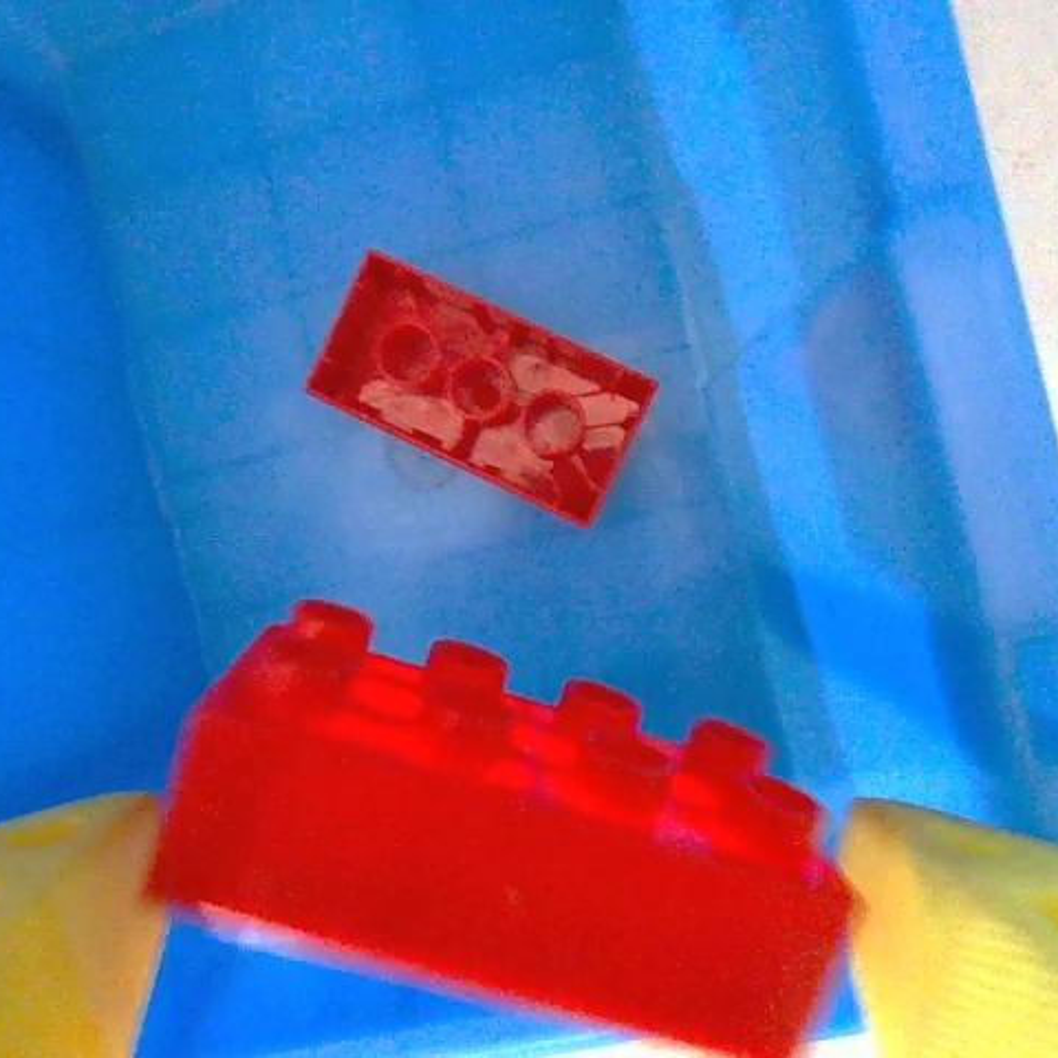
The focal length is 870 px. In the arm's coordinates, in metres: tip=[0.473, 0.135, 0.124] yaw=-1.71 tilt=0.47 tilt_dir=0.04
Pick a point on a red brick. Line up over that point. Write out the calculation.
Red brick: pixel (501, 871)
Going straight down, the gripper lands at: (508, 838)
Offset right in the image ~ 0.001 m
Offset up in the image ~ 0.002 m
Image right, in the arm's axes = (cos(yaw), sin(yaw)) = (cos(-1.71), sin(-1.71)) = (-0.139, -0.990)
Image up, in the arm's axes = (-sin(yaw), cos(yaw)) = (0.990, -0.139)
Move = offset right * image right + offset up * image up = 0.001 * (-0.139, -0.990) + 0.002 * (0.990, -0.139) = (0.002, -0.001) m
Goal = tip + move = (0.473, 0.135) + (0.002, -0.001) = (0.475, 0.134) m
Length of the move = sqrt(0.002**2 + (-0.001)**2) = 0.002 m
Lined up before moving (within 0.02 m)? 0.002 < 0.02, so yes
